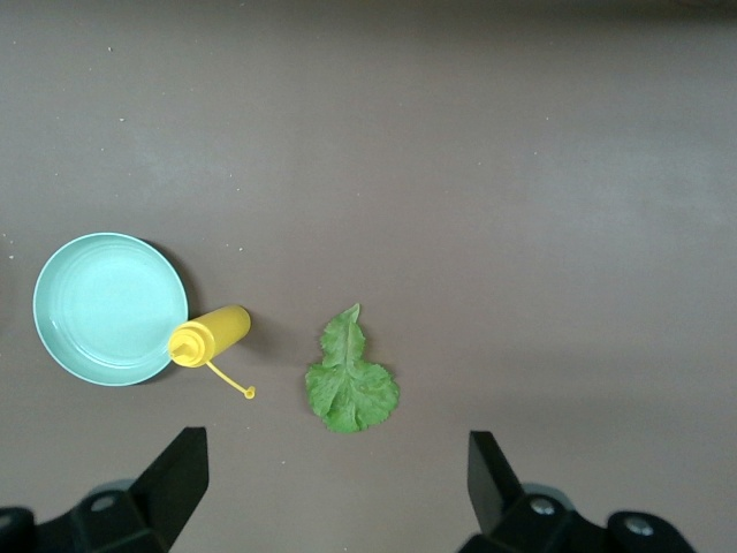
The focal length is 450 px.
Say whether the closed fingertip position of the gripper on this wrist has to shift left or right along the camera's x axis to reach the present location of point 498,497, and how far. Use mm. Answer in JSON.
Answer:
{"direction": "right", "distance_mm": 43}

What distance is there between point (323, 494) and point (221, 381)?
209 mm

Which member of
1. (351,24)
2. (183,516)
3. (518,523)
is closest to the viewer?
(518,523)

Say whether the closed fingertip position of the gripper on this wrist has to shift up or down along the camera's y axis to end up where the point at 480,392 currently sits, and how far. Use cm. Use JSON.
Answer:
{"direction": "down", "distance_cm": 9.3}

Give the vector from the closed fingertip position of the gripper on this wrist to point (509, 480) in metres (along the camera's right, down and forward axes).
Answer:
(0.047, -0.007, -0.048)

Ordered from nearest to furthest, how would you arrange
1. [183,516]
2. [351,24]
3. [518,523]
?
[518,523] < [183,516] < [351,24]

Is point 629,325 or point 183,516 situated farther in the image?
point 629,325

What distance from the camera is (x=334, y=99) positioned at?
0.564m

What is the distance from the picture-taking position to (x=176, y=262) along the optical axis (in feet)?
1.915

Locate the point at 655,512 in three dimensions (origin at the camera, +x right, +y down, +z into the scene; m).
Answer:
(0.393, 0.323, 0.610)

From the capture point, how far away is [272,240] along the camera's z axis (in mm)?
580

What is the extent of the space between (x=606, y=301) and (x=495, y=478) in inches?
21.43

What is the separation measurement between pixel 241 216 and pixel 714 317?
2.095 feet

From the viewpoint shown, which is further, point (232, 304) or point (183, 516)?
point (232, 304)

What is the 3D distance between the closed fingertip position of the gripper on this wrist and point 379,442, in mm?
471

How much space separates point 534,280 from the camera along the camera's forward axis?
583mm

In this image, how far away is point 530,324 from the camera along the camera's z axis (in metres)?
0.588

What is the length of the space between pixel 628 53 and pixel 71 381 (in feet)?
2.778

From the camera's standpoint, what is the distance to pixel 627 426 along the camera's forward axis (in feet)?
1.967

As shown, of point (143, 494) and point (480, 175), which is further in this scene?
point (480, 175)

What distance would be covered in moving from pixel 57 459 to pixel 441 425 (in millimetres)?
532

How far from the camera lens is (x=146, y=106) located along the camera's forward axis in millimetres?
566

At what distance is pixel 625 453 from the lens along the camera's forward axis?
603 mm

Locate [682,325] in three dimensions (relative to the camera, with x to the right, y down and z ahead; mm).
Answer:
(413, 63, 587)

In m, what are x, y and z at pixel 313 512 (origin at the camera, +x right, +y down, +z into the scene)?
(-0.080, 0.324, 0.615)

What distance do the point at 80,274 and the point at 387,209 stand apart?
1.350 ft

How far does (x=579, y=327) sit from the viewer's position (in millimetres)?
588
